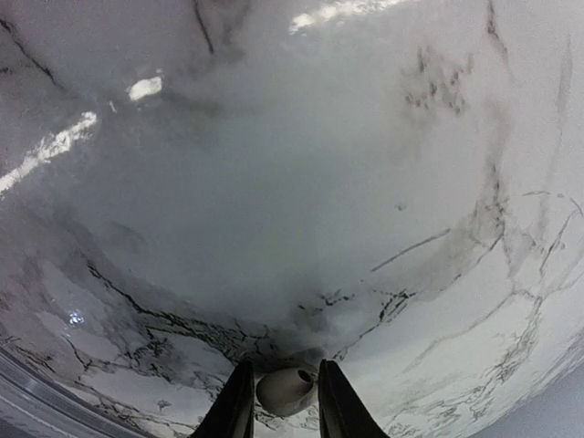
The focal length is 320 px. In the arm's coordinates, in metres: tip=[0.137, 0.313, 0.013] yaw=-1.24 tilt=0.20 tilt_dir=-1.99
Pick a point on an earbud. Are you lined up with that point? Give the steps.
Earbud: at (286, 391)
Going straight down, the gripper lands at: (288, 376)
Gap right in the picture ~ -0.002 m
Gap up in the picture ~ 0.005 m, ignoring height (the point only appears below the landing spot because of the viewpoint)
Picture right, in the arm's axes = (cos(yaw), sin(yaw)) = (cos(-1.24), sin(-1.24)) = (0.325, -0.946)
Picture up, in the arm's axes = (-sin(yaw), cos(yaw)) = (0.946, 0.325)
Move = gap right * picture right + gap up * picture up = -0.002 * (0.325, -0.946) + 0.005 * (0.946, 0.325) = (0.004, 0.004) m
Goal = tip + move = (0.137, 0.313) + (0.004, 0.004) = (0.141, 0.317) m
Length of the move = sqrt(0.004**2 + 0.004**2) = 0.006 m
Lined up (within 0.02 m)? 0.006 < 0.02, so yes
